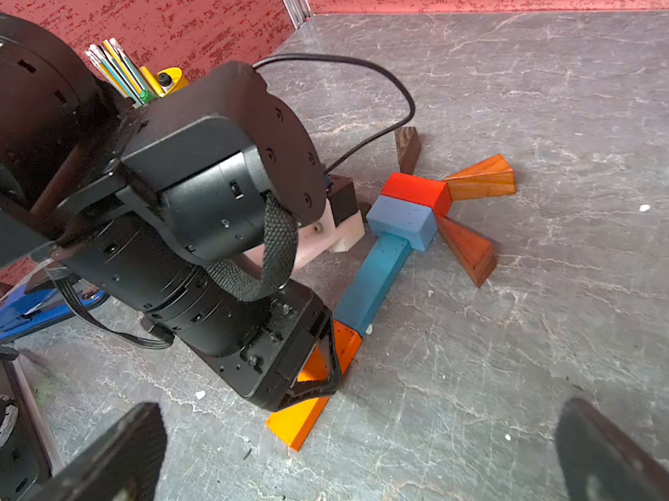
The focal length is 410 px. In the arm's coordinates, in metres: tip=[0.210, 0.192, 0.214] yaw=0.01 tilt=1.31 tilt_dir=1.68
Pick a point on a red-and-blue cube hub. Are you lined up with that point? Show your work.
Red-and-blue cube hub: at (412, 204)
Spot straight below the gripper: below the picture
Offset right in the picture ≈ -0.008 m
Offset up in the picture ≈ 0.240 m
Picture right, in the arm's axes = (cos(yaw), sin(yaw)) = (cos(0.01), sin(0.01)) = (1.000, 0.010)
Picture up, in the arm's axes = (-sin(yaw), cos(yaw)) = (-0.010, 1.000)
Move = offset right · picture right + offset up · picture up = -0.008 · (1.000, 0.010) + 0.240 · (-0.010, 1.000) = (-0.010, 0.240) m
Target = tip + move = (0.210, 0.192) + (-0.010, 0.240) = (0.200, 0.432) m
Distance to move = √((-0.010)² + 0.240²) = 0.240 m
Lined up (within 0.02 m)? 0.240 ≥ 0.02, so no
